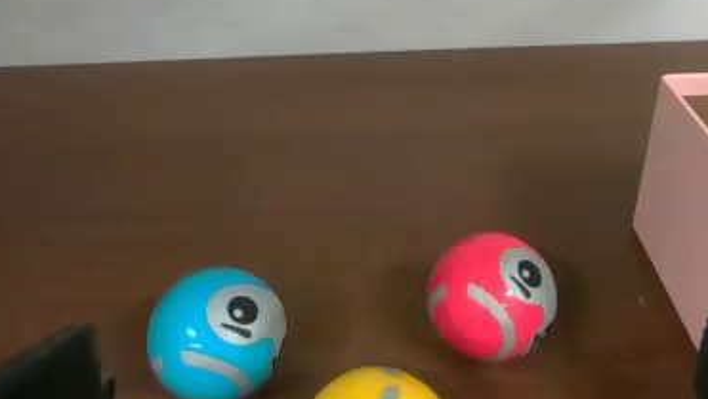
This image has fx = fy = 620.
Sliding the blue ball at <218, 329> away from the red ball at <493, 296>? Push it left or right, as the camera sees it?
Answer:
Left.
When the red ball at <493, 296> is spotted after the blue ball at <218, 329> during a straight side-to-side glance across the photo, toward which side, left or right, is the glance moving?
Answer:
Right.
